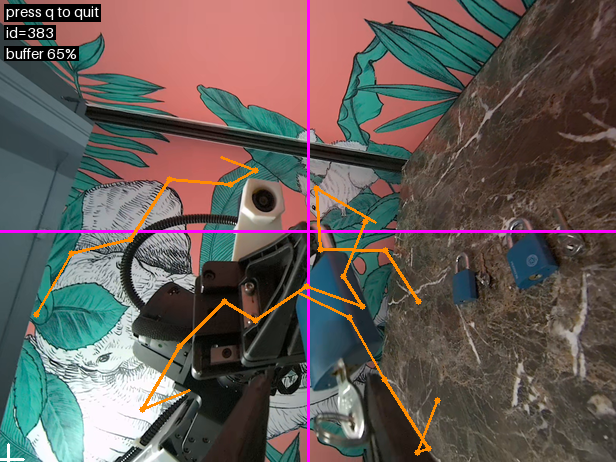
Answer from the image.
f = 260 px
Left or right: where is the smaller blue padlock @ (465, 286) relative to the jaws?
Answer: right
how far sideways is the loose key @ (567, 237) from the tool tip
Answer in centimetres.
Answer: right 20.4
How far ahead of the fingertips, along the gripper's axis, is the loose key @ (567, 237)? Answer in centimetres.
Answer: 12.0
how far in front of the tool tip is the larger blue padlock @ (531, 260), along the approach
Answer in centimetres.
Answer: 13.1
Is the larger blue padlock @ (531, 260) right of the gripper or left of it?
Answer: right
